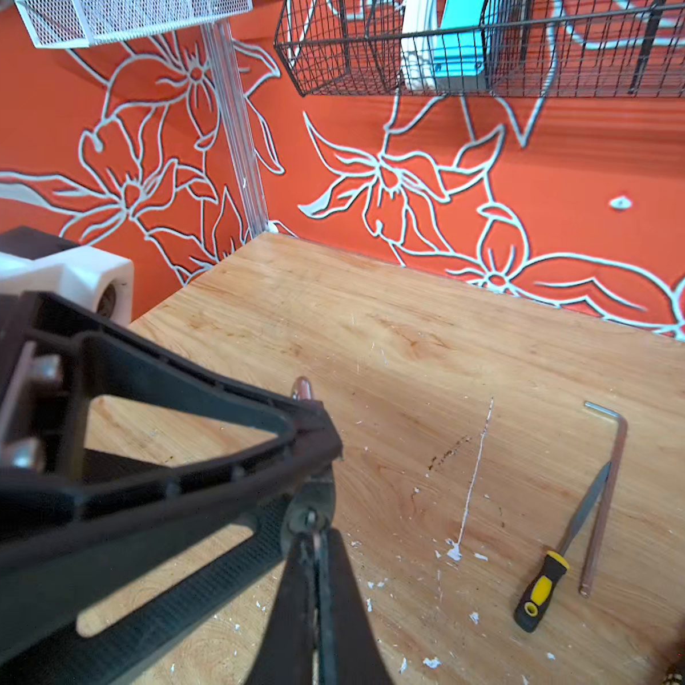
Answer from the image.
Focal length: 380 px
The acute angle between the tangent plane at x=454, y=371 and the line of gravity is 90°.
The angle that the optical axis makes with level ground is 41°.
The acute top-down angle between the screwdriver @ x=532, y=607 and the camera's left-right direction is 45°.
